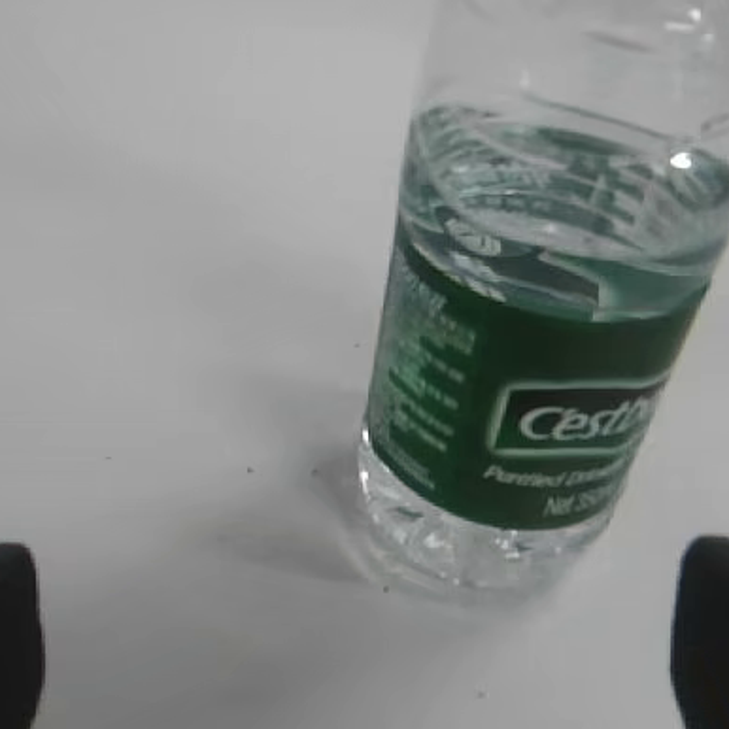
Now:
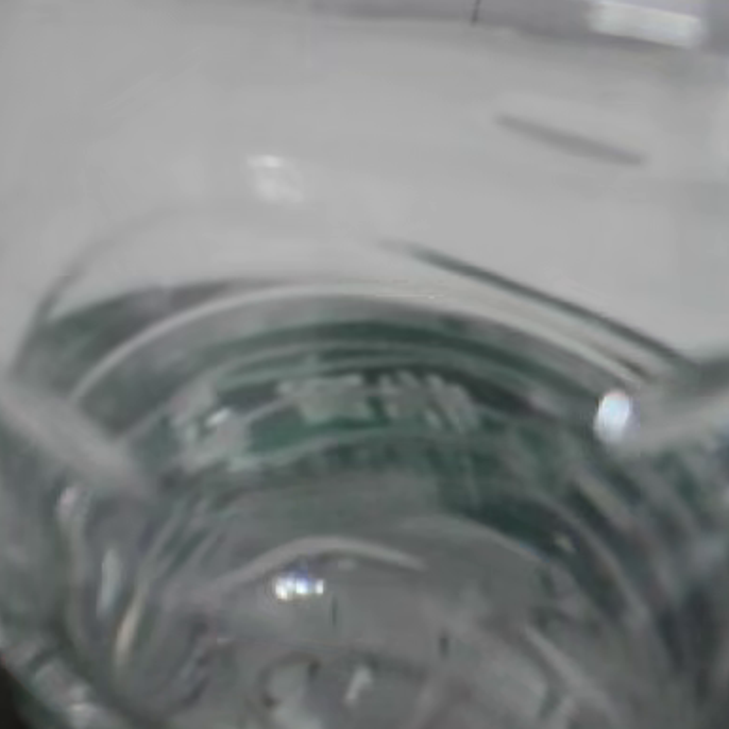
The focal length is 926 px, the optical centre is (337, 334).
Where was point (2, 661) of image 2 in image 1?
on the gripper
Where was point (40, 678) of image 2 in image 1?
on the gripper
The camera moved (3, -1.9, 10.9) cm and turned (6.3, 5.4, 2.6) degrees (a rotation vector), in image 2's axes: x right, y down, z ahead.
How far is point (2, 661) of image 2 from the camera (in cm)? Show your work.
Same point in image 1: it moves with the camera, so can't triangulate
Depth by eye ≈ 8.8 cm
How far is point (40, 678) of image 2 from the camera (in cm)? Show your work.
Same point in image 1: it moves with the camera, so can't triangulate
Depth by eye ≈ 8.6 cm
